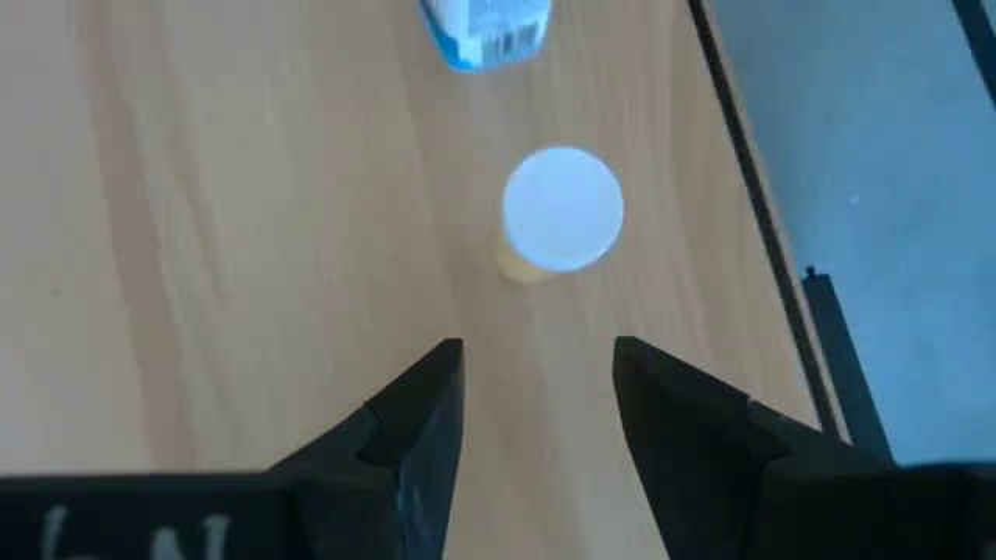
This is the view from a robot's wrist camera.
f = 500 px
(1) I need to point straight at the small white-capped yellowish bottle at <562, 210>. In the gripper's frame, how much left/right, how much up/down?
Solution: 0.003 meters to the right / 0.032 meters up
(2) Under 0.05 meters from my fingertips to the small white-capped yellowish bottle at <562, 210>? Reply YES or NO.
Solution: YES
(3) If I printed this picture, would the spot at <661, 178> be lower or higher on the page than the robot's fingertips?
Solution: higher
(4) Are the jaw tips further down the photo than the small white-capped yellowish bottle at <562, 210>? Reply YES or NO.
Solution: YES
